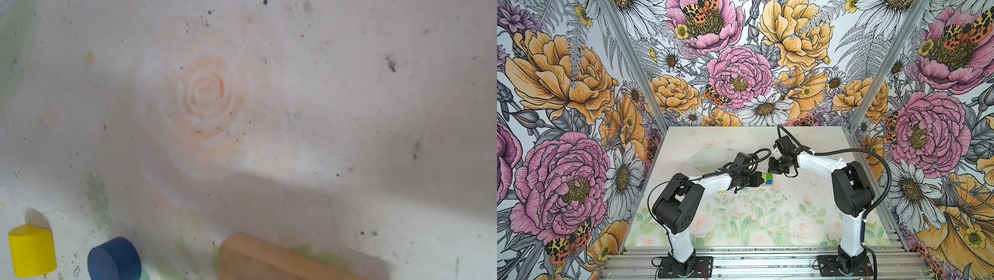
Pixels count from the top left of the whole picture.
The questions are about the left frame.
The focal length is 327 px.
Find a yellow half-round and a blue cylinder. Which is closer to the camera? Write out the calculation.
Yellow half-round: pixel (30, 251), depth ≈ 23.6 cm
Blue cylinder: pixel (113, 266), depth ≈ 18.9 cm
Depths: 18.9 < 23.6
Closer: blue cylinder
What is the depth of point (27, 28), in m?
0.22
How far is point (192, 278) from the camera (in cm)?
18.2
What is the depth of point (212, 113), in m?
0.16
